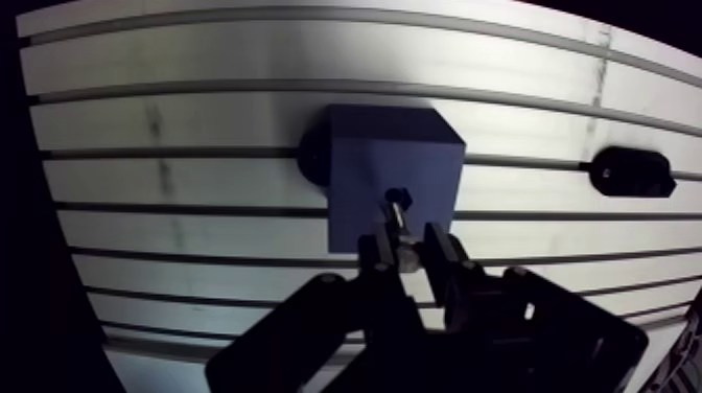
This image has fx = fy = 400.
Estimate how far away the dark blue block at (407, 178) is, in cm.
22.6
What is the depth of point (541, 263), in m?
0.350
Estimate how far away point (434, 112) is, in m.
0.263
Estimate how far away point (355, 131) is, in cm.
22.2
